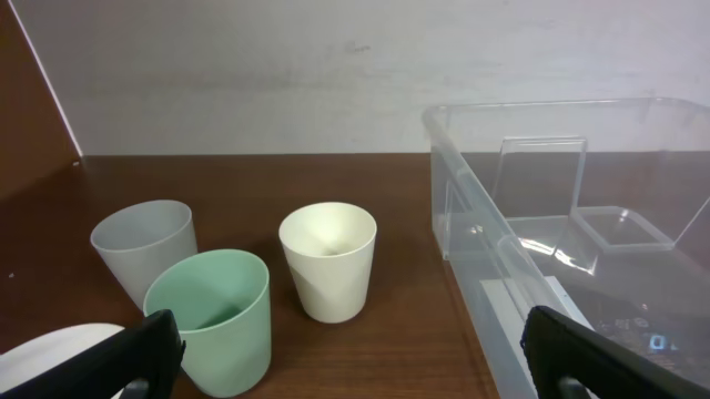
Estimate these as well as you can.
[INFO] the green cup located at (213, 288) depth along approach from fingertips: 15 centimeters
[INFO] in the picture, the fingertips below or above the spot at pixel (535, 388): above
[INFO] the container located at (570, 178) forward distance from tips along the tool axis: 31 centimeters
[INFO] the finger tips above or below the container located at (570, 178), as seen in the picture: below
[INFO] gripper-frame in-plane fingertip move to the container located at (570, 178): 25 centimeters right, 9 centimeters down
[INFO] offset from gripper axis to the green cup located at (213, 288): 11 centimeters left, 11 centimeters down
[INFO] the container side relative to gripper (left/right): right
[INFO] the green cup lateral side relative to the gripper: left
